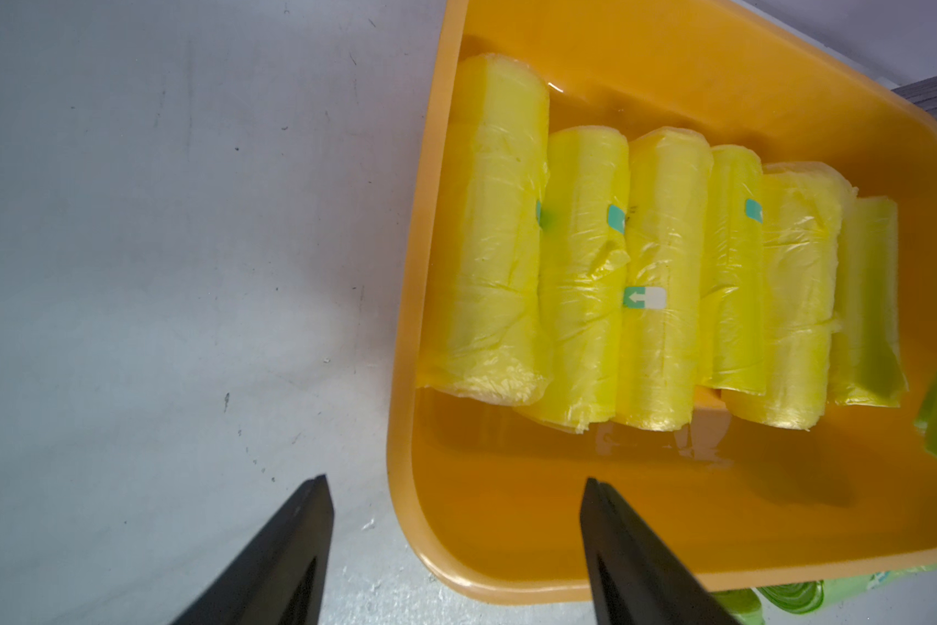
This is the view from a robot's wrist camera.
The distance from the fingertips to the yellow roll seen at <484, 357> is 55 millimeters.
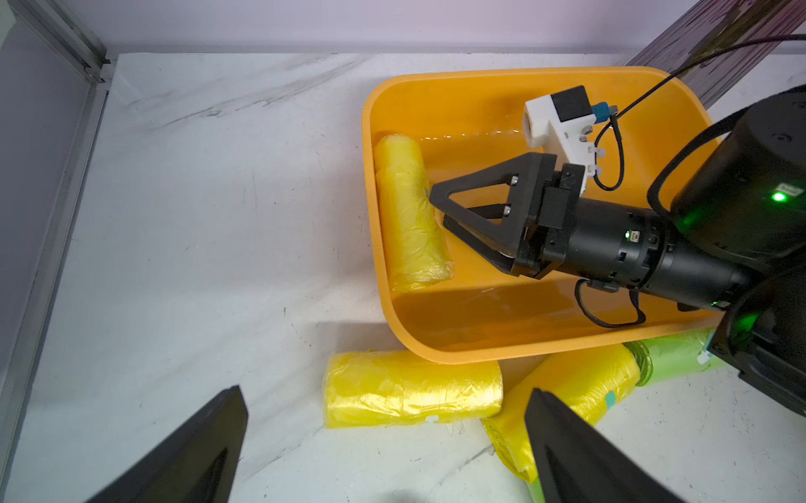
The distance from the fingertips to the yellow roll seen at <384, 388> is 125 millimeters.
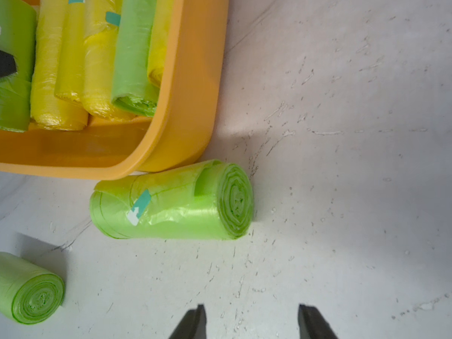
The distance from the fingertips to the yellow roll seen at <56, 114> is 292 millimeters.
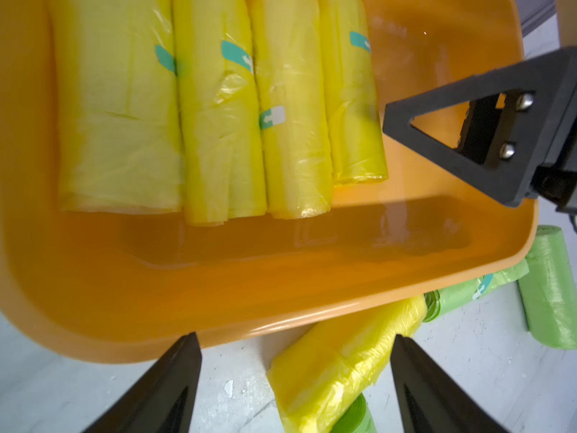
The distance from the fingertips to the yellow roll seen at <285, 21> is 170 millimeters.
